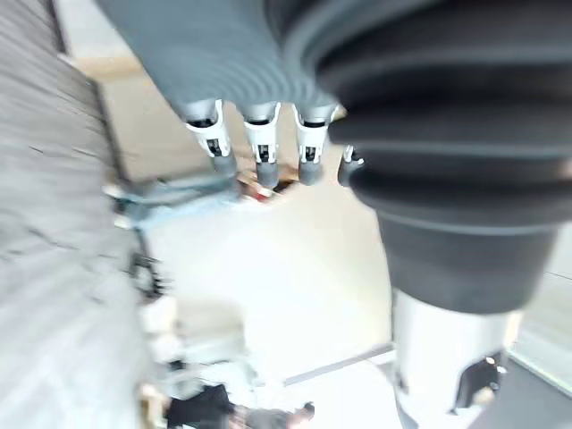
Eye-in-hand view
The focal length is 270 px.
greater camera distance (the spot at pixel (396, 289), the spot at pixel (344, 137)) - the spot at pixel (396, 289)
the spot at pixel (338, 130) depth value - 0.08 m
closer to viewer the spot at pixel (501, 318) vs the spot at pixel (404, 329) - the spot at pixel (501, 318)
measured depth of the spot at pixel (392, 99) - 0.06 m
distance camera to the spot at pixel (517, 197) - 0.06 m
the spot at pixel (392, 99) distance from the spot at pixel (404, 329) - 0.10 m
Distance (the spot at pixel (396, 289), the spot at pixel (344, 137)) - 0.07 m
